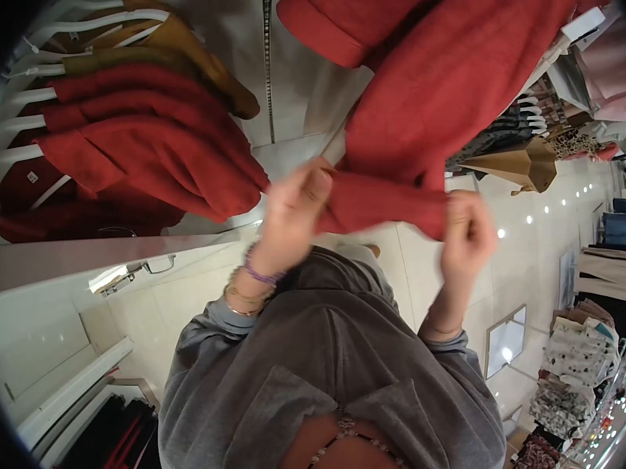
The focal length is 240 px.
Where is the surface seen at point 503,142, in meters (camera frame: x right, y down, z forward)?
(0.684, -0.345, 0.625)

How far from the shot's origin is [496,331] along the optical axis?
1.858m

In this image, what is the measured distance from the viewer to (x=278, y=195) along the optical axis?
188 mm

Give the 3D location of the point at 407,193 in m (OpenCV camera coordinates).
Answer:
(0.075, -0.034, 0.181)

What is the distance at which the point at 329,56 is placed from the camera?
0.442 feet

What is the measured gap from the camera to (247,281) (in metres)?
0.258

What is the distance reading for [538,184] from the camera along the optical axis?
0.585 meters

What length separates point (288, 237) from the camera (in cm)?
19.4

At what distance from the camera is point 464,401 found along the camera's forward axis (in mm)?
167

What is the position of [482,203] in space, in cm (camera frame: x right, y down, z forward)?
(14.3, -2.8, 16.6)

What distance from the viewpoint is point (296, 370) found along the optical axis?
0.197m

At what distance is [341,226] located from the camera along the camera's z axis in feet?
0.655
